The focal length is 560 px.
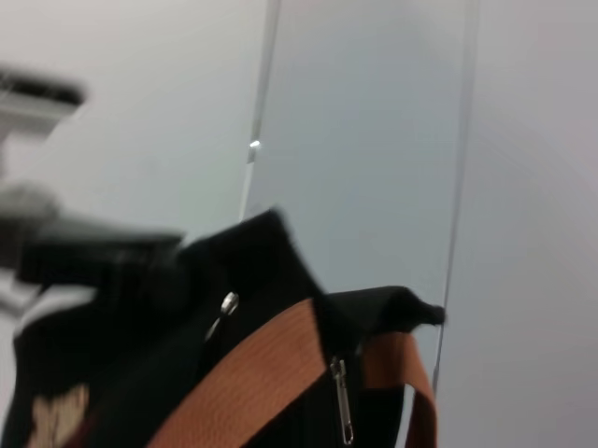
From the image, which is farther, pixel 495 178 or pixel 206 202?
pixel 206 202

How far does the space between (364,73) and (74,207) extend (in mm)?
392

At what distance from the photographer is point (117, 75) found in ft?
2.330

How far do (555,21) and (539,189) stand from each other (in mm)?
185

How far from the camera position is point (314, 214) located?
2.340ft

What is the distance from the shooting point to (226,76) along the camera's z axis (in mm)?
787

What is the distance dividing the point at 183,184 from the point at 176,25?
21.0 centimetres

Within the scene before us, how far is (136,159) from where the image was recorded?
72.1cm

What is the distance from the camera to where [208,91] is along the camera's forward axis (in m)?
0.774

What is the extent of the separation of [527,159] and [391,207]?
0.152 meters

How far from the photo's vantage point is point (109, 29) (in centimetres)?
70.6

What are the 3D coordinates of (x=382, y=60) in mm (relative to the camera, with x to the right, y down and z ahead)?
(96, -205, 706)

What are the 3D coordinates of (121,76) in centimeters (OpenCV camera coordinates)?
(-22.9, -18.7, 71.3)

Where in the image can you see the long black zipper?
(343,400)

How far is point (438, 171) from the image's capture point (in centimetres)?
62.4

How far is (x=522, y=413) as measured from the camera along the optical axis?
0.515m
